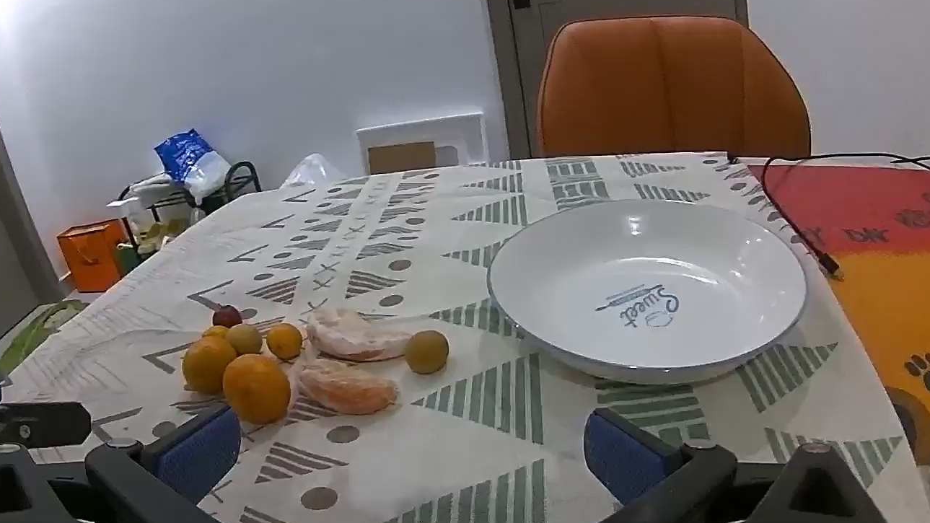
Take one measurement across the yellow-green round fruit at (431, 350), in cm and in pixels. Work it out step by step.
Physical size ≈ 2.7 cm
Edges: (405, 359), (448, 345)
Size in the image = sqrt((448 - 405)^2 + (359 - 345)^2) = 45 px
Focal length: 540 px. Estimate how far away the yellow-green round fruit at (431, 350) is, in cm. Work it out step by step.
Distance = focal length * physical size / size in the image = 540 * 2.7 / 45 = 32.4 cm
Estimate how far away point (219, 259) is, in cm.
56.1
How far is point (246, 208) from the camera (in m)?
0.709
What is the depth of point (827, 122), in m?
1.025
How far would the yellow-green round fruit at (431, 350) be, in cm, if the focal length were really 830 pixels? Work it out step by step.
Distance = focal length * physical size / size in the image = 830 * 2.7 / 45 = 49.8 cm
